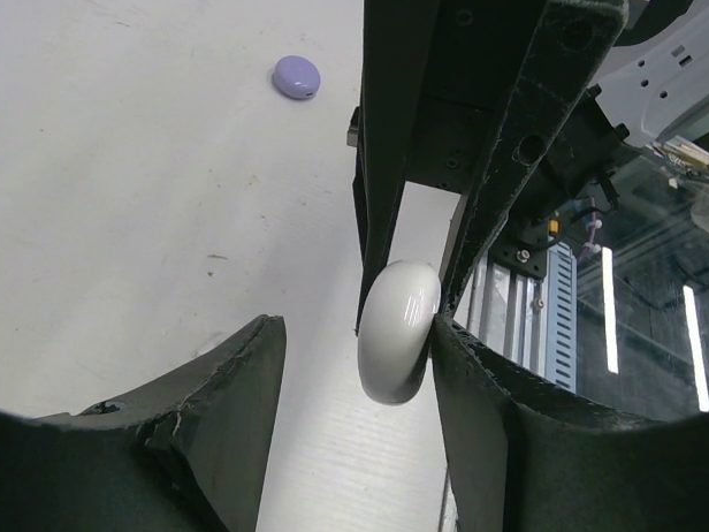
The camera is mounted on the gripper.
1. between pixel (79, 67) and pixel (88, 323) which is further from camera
pixel (79, 67)
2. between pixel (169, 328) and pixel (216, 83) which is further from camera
pixel (216, 83)
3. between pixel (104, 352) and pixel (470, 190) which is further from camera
pixel (104, 352)
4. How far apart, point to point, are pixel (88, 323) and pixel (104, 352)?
It's about 25 mm.
